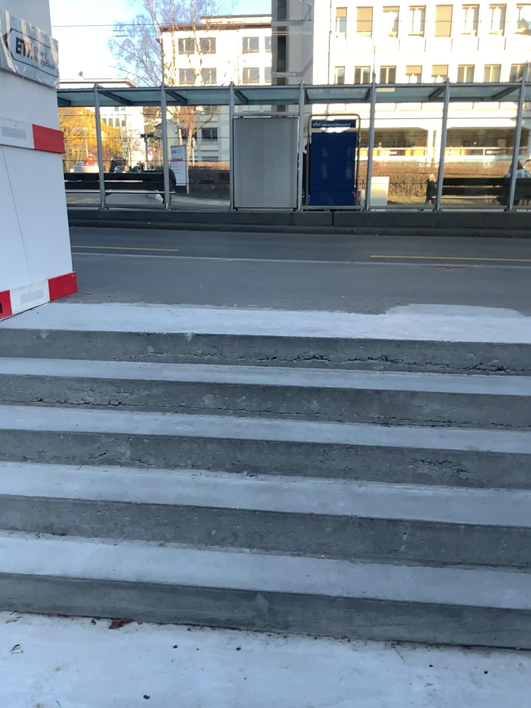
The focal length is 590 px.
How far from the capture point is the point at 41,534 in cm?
241

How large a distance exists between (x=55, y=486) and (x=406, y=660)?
59.6 inches

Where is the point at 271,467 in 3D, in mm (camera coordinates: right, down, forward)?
(29, 523, 2527)

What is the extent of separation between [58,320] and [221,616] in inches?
73.2

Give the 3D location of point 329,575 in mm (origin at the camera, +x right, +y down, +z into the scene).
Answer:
(237, 839, 2146)

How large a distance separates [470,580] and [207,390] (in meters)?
1.41

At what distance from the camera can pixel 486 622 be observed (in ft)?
6.68

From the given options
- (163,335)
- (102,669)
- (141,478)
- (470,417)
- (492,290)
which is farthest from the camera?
(492,290)

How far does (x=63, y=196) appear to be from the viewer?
4.18 meters

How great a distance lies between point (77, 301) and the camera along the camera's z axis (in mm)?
3664

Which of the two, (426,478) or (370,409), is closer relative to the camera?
(426,478)

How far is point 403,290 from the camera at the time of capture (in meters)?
4.13

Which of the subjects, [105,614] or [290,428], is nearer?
[105,614]

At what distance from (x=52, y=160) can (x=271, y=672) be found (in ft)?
10.1

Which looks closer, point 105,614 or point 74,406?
point 105,614

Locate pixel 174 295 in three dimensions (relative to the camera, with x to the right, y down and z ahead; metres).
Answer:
(-0.58, -0.32, 3.78)

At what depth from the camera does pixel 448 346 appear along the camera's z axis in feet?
9.59

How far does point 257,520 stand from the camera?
2.35 m

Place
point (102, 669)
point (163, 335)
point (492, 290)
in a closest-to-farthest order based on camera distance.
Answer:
point (102, 669), point (163, 335), point (492, 290)

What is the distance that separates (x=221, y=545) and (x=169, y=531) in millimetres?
221

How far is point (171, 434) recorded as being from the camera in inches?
104

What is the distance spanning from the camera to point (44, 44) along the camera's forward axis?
11.8 feet

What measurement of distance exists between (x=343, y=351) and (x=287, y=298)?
0.87 m
